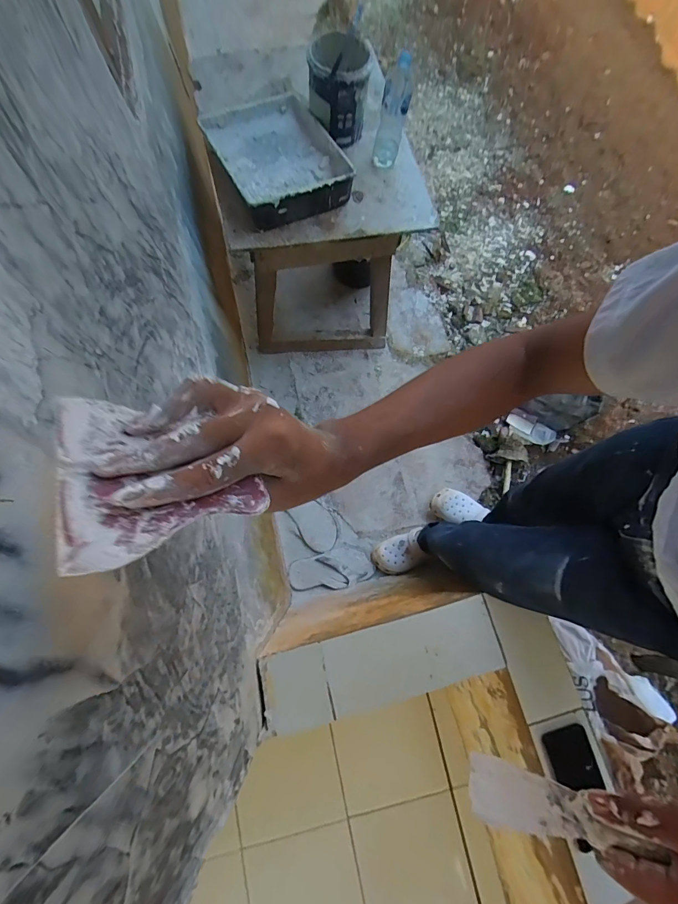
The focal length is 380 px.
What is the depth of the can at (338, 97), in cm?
96.1
